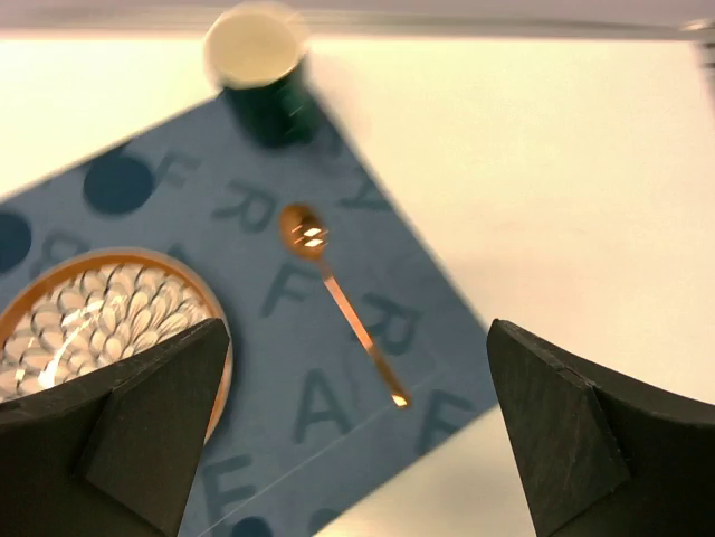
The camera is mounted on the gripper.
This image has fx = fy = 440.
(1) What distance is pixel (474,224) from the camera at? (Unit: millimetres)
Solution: 429 mm
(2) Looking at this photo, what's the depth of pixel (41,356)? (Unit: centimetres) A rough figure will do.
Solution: 37 cm
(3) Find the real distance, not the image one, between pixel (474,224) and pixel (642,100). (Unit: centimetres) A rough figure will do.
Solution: 25 cm
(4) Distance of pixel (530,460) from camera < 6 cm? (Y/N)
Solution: N
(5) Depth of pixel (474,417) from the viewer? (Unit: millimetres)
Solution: 370 mm
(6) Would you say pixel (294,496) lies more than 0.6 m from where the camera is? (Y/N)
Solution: N
